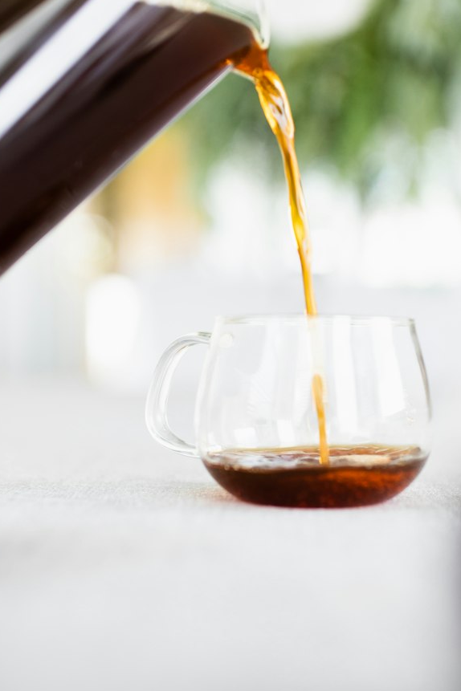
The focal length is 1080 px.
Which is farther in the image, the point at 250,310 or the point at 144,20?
the point at 250,310

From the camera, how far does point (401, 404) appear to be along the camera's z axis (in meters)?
0.44

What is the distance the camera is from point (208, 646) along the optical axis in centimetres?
29

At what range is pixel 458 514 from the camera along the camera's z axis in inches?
15.2

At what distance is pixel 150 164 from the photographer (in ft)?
18.0

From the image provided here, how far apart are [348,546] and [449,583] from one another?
0.13ft

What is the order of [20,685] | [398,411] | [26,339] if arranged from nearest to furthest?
[20,685] < [398,411] < [26,339]

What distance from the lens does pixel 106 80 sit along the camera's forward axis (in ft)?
1.51

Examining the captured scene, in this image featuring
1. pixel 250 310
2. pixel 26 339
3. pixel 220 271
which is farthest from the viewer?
pixel 26 339

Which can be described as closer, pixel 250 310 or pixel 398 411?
pixel 398 411

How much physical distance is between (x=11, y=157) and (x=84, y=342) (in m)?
4.77

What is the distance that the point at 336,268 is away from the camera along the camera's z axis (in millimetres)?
2830

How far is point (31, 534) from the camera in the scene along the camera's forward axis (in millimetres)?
374

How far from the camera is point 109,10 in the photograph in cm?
46

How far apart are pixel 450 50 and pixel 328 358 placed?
1512 millimetres

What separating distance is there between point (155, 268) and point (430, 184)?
3.61ft

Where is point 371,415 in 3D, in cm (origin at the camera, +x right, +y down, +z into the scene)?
(6, 3, 44)

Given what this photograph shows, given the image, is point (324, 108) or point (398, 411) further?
point (324, 108)

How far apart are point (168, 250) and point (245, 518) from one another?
17.3ft

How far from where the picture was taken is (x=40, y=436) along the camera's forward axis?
2.28 ft

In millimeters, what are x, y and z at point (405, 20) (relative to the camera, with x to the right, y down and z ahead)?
(293, -543, 1798)

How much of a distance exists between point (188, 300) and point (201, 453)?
4.53 ft

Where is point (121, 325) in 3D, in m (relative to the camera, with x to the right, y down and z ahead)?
(-0.51, -0.09, 5.10)
